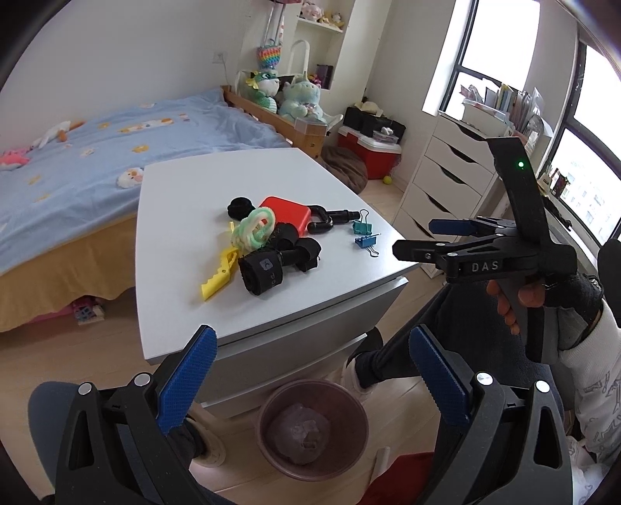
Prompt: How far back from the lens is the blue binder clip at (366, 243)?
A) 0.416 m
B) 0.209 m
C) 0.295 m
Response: C

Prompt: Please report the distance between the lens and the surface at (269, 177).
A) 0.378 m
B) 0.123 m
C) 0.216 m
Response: A

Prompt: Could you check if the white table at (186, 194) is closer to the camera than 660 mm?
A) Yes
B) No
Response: A

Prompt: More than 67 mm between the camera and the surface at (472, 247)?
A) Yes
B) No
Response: A

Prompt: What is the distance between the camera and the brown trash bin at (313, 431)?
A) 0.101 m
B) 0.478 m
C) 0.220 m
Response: B

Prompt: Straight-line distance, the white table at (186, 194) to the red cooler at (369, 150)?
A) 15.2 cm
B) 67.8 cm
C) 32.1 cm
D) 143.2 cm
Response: D

